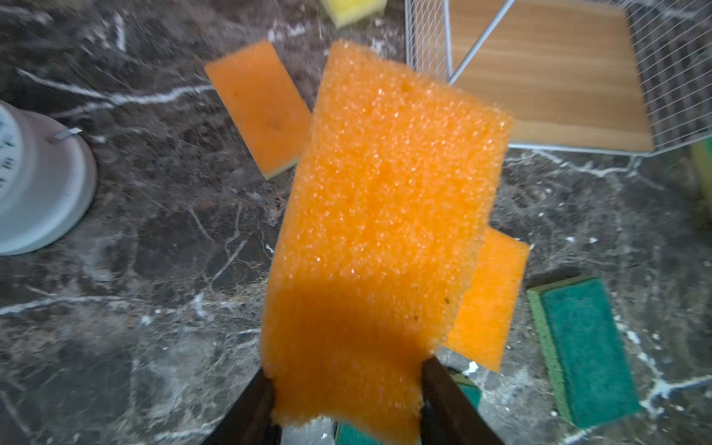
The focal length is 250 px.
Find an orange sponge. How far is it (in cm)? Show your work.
Position in the image: (382, 235)
Edges: (283, 224), (470, 277)
Apparent span = sqrt((470 - 283)^2 + (277 - 224)^2) = 194 px
Physical span ≈ 6.0 cm
Distance from the camera = focal length * physical span / apparent span = 250 * 6.0 / 194 = 7.7 cm
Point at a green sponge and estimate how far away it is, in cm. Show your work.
Position in the image: (579, 339)
Edges: (545, 361), (620, 341)
Apparent span = sqrt((620 - 545)^2 + (361 - 341)^2) = 78 px
Physical span ≈ 7.3 cm
Distance from the camera = focal length * physical span / apparent span = 250 * 7.3 / 78 = 23.4 cm
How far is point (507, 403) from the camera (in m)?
0.24
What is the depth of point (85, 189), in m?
0.21
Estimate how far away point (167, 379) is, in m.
0.21
